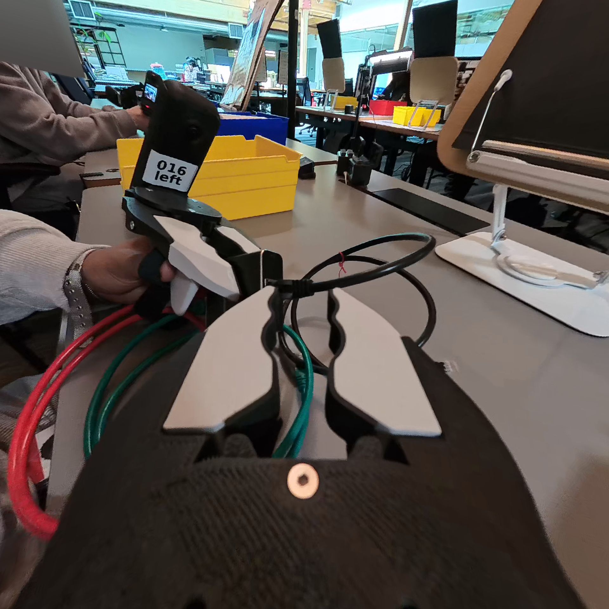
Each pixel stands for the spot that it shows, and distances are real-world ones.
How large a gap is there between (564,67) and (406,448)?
0.413 metres

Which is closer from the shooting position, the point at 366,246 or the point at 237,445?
the point at 237,445

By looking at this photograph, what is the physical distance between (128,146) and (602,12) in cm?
65.4

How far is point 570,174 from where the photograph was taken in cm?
24.3

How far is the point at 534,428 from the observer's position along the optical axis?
20.3 cm

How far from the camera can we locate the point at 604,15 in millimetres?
241

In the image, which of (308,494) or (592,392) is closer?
(308,494)

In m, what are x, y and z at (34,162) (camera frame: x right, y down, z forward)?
(-0.852, -0.447, 0.805)

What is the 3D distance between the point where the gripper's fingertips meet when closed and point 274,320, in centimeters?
4.5

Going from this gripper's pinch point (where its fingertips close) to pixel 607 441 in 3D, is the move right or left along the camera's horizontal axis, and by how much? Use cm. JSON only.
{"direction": "right", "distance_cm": 23.4}

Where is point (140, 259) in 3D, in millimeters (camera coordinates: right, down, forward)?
(-136, -37, 211)

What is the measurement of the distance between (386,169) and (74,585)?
2.844 meters

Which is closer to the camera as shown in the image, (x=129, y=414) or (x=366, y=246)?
(x=129, y=414)

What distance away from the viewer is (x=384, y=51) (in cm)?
173.6

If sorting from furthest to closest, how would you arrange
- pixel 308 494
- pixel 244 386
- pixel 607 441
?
1. pixel 607 441
2. pixel 244 386
3. pixel 308 494

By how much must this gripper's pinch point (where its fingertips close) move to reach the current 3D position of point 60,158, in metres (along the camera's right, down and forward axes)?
(-0.738, -0.434, 0.628)

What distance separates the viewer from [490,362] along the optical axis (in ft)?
0.826

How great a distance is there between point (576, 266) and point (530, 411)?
34.0 cm

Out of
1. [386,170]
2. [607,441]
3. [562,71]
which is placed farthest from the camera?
[386,170]

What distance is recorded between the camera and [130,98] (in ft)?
3.186

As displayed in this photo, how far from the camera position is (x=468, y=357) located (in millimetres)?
255

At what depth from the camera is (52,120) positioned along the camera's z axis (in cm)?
70.9

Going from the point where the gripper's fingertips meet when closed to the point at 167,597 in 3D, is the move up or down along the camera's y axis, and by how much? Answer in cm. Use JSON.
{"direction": "down", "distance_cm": 5.0}

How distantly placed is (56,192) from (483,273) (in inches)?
49.80

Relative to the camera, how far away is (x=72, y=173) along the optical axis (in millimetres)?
897

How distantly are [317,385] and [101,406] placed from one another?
17.2cm

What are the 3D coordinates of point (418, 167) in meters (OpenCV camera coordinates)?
(0.959, -1.150, 2.142)
